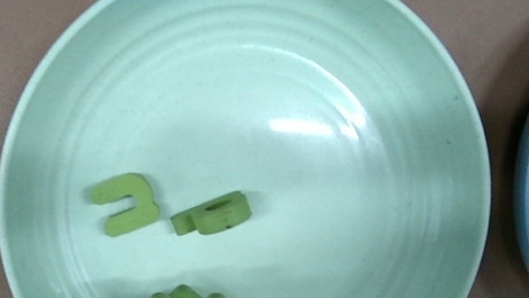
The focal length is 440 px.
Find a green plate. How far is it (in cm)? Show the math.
Pixel: (261, 74)
Opposite edges: (4, 144), (489, 194)
Size in the image = √((489 - 4)² + (194 - 144)²) = 488 px
Real size ≈ 19.4 cm
Depth = focal length × real size / size in the image = 440 × 19.4 / 488 = 17.5 cm
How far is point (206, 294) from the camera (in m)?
0.19
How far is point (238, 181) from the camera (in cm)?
19.0
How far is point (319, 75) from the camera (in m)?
0.19
